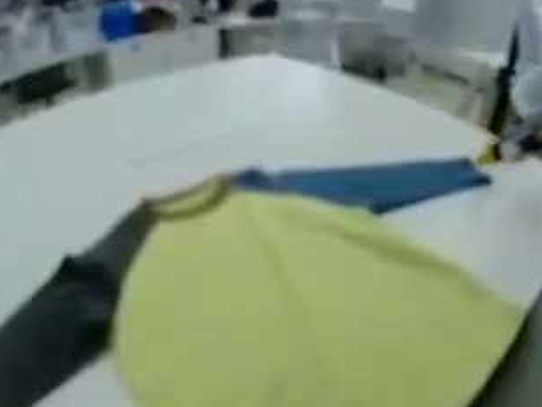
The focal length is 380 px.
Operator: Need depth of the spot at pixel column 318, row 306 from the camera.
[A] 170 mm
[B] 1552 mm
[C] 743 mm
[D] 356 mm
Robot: [D]
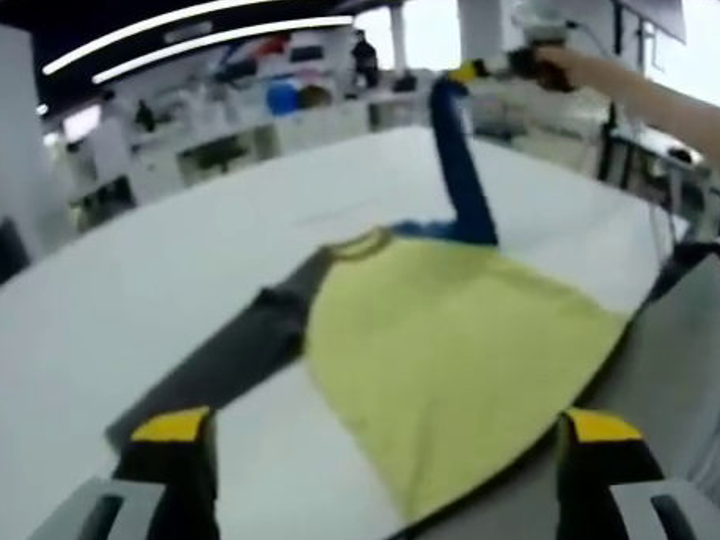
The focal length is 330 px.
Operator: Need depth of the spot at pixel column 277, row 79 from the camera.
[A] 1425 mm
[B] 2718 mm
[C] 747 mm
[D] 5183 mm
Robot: [D]
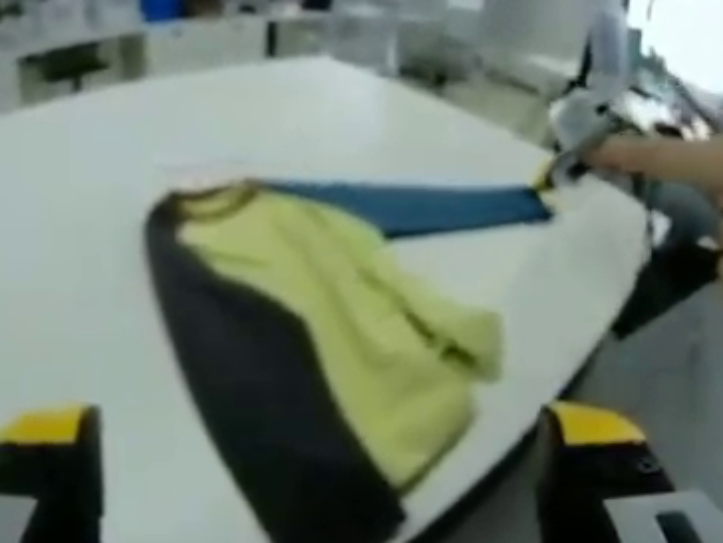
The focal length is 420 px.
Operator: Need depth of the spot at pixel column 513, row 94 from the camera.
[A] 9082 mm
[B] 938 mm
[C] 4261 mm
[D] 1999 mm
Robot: [C]
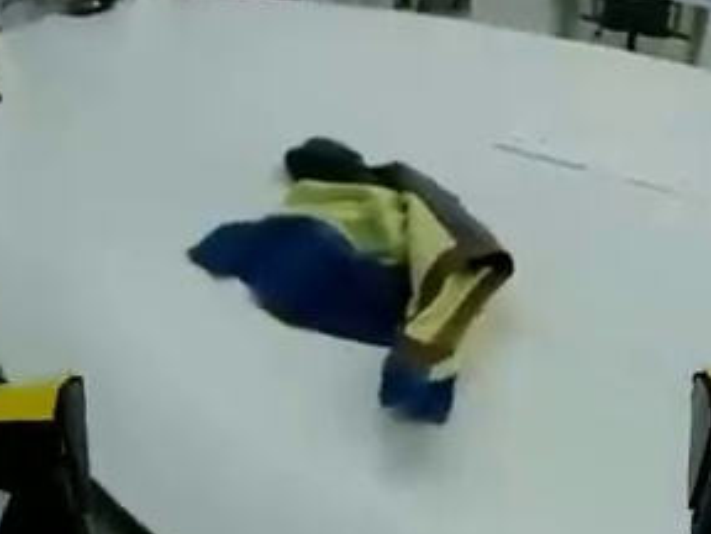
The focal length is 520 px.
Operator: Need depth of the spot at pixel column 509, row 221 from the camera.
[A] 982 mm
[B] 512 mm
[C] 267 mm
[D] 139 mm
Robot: [B]
